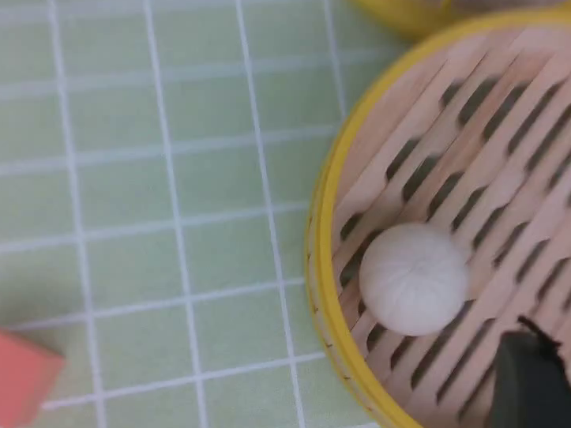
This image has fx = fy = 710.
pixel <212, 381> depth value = 13.1 inches
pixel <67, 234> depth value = 13.2 inches
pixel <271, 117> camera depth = 13.5 inches
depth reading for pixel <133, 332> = 13.1 inches
